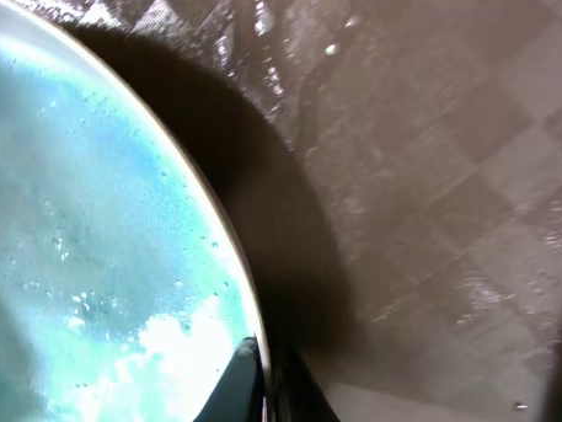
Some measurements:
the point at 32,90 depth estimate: 10 cm
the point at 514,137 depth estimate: 8 cm
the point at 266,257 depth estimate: 10 cm
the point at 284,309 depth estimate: 10 cm
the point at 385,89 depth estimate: 8 cm
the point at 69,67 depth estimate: 10 cm
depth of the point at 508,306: 8 cm
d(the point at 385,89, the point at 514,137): 3 cm
